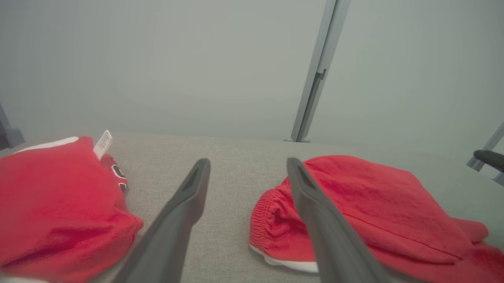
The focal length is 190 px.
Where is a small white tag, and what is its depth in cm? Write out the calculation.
Pixel: (104, 142)
Edges: (96, 154), (110, 133)
Apparent size = √((110 - 96)² + (154 - 133)²) = 25 px
Actual size ≈ 2.9 cm
Depth = focal length × actual size / apparent size = 190 × 2.9 / 25 = 22.0 cm
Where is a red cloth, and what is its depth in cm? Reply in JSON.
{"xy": [427, 244], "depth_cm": 18.2}
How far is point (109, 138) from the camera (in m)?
0.222
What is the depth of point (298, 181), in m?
0.087
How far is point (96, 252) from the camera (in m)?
0.143
